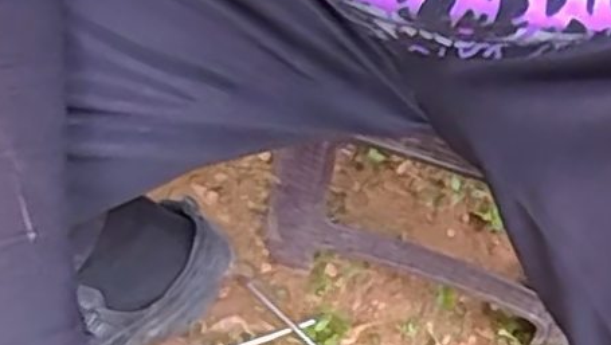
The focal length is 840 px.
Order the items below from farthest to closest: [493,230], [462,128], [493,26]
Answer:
[493,230], [462,128], [493,26]

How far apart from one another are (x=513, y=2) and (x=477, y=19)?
15 millimetres

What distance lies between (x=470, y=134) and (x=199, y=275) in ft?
1.259

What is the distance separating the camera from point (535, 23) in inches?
11.58

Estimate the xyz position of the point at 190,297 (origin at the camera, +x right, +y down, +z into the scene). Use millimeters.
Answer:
(-103, 111, 740)

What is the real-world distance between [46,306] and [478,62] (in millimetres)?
220

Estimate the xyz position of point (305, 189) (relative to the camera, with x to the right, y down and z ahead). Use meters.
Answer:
(0.000, 0.014, 0.677)

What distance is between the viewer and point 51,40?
346 mm

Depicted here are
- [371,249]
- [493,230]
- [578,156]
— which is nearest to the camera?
[578,156]

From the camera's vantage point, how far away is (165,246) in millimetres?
690

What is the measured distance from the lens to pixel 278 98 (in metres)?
0.438

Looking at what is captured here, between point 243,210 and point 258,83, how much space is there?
15.48 inches

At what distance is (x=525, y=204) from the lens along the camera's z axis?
40.3 centimetres

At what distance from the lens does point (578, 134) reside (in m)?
0.372

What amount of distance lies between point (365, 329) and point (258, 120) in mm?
366

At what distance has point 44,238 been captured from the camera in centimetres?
32.7

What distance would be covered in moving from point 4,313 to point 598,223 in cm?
24.8

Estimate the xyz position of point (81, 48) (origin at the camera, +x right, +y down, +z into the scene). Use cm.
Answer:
(-10.4, -5.7, 38.9)

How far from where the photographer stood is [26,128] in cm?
32.6

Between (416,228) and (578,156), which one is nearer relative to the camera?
(578,156)

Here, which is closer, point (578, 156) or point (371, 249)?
point (578, 156)

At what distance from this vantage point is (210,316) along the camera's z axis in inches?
30.09
